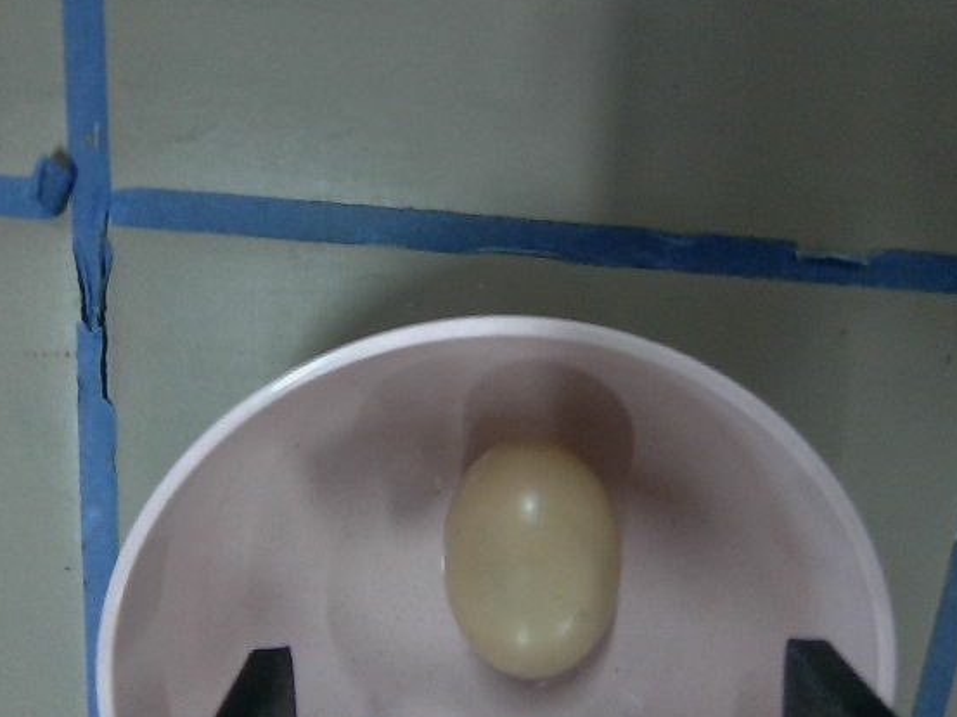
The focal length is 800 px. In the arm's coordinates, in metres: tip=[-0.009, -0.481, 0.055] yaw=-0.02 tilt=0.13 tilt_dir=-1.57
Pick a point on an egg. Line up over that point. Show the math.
Egg: pixel (532, 530)
Spot straight below the gripper: (524, 611)
Error right in the picture ≈ 0.003 m
Error up in the picture ≈ 0.018 m
Picture right, in the arm's axes = (cos(yaw), sin(yaw)) = (cos(-0.02), sin(-0.02)) = (1.000, -0.020)
Picture up, in the arm's axes = (-sin(yaw), cos(yaw)) = (0.020, 1.000)
Move = error right × picture right + error up × picture up = 0.003 × (1.000, -0.020) + 0.018 × (0.020, 1.000) = (0.003, 0.018) m
New position = tip + move = (-0.009, -0.481) + (0.003, 0.018) = (-0.006, -0.463) m
Length of the move = √(0.003² + 0.018²) = 0.018 m
Lined up before moving (within 0.02 m)? 0.018 < 0.02, so yes
